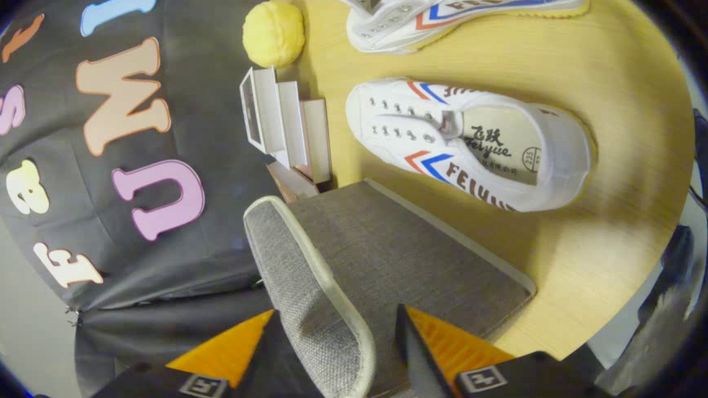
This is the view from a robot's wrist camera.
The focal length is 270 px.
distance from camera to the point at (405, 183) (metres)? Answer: around 0.310 m
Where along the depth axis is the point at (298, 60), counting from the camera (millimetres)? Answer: around 485 mm
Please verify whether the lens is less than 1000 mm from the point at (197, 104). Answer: yes
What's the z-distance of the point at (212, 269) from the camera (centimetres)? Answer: around 97.8 cm
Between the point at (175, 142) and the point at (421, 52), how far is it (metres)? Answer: around 0.854 m
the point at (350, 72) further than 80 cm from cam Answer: no
